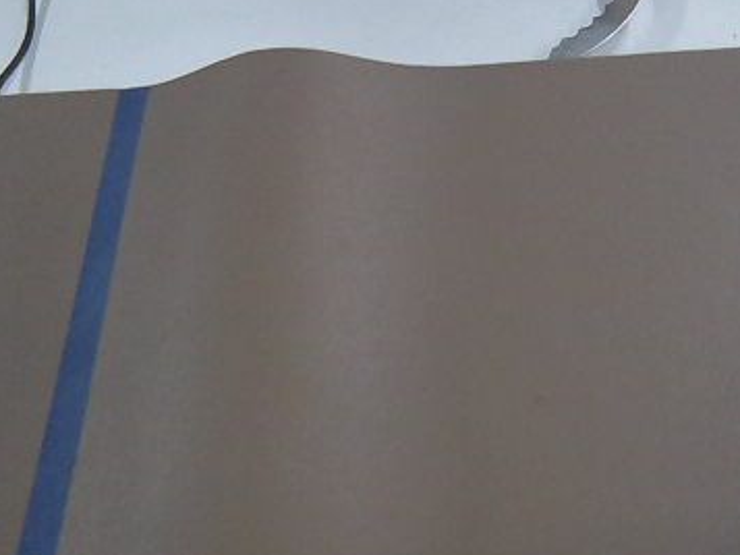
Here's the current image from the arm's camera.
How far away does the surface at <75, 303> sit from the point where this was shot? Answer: The surface at <75, 303> sits about 269 mm away.
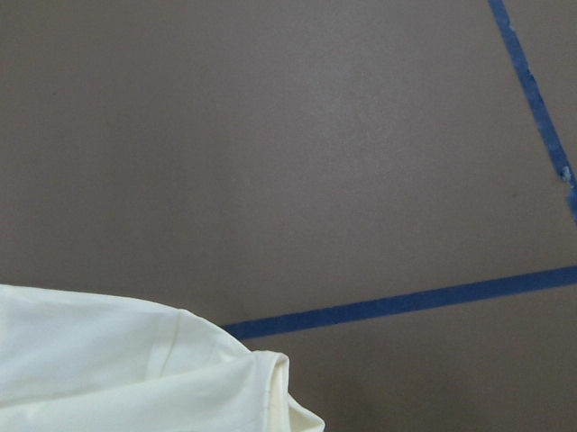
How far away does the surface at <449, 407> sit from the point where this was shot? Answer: The surface at <449, 407> sits about 218 mm away.
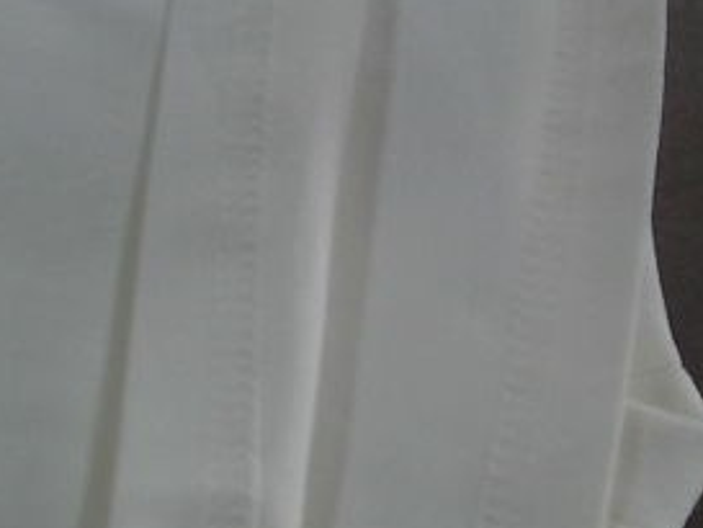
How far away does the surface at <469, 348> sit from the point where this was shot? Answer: The surface at <469, 348> sits about 189 mm away.
